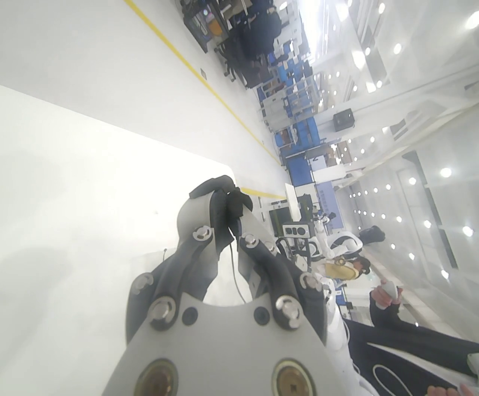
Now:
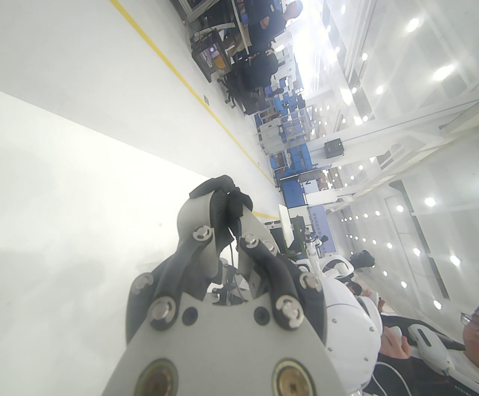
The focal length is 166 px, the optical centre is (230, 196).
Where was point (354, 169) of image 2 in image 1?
[364, 141]
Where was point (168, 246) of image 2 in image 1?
[169, 237]
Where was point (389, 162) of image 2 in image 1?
[403, 132]
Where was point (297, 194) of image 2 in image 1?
[304, 172]
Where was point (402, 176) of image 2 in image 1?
[417, 147]
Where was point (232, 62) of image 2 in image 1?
[230, 27]
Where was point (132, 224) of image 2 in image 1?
[128, 215]
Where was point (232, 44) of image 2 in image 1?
[228, 4]
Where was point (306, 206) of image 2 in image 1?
[313, 184]
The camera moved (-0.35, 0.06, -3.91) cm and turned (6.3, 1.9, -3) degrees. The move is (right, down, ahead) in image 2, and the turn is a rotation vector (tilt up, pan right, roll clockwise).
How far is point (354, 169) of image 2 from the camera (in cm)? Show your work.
Match in image 1: (364, 141)
Lens distortion: small
With the camera's turn undone = (364, 141) rotated by (-6.3, -1.9, 3) degrees = (354, 168)
Parallax in y = 168 - 169 = -1 px, too small to triangulate
Estimated depth ≈ 734.4 cm
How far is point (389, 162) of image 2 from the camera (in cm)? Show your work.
Match in image 1: (403, 132)
Lens distortion: small
With the camera's turn undone = (403, 132) rotated by (-6.3, -1.9, 3) degrees = (389, 162)
Parallax in x = 389 - 389 = 0 px, too small to triangulate
Estimated depth ≈ 642.8 cm
